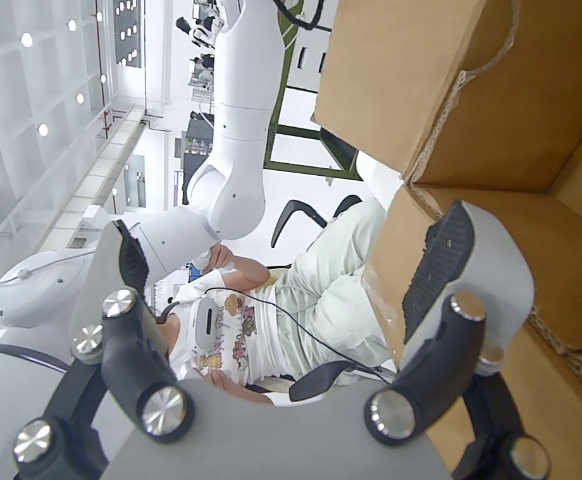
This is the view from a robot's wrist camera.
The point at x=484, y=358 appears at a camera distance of 7.8 cm.
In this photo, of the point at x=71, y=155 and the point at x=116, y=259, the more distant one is the point at x=71, y=155.
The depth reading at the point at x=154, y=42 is 544.8 cm.
